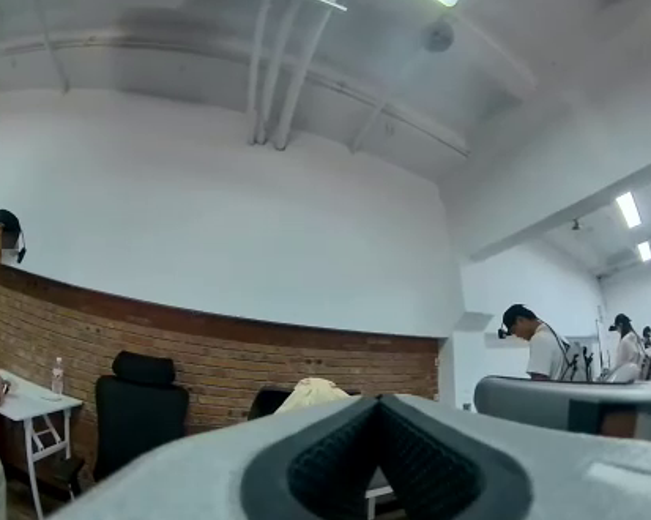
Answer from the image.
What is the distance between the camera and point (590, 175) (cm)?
97.9 centimetres
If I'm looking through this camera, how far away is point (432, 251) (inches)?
84.5 inches
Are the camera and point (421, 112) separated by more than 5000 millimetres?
No
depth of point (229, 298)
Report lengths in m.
1.497 metres
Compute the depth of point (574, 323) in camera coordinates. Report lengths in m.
2.651 metres
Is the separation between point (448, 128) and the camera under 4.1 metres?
Yes
